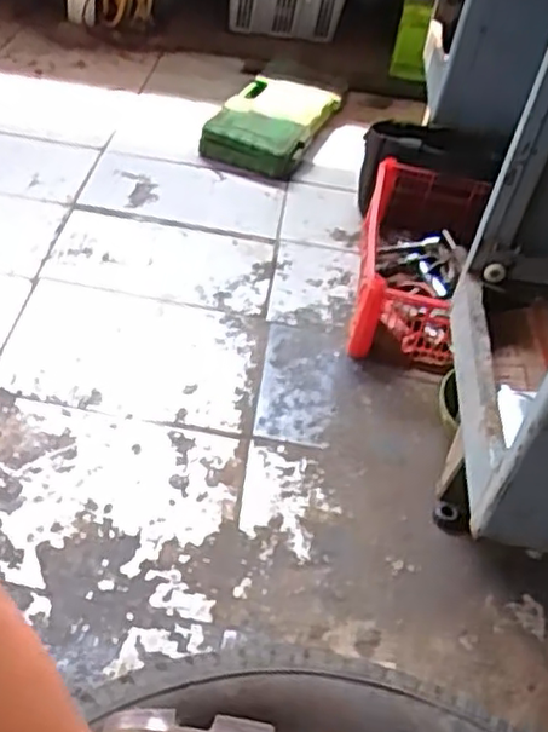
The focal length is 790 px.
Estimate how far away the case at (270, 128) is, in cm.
176.0
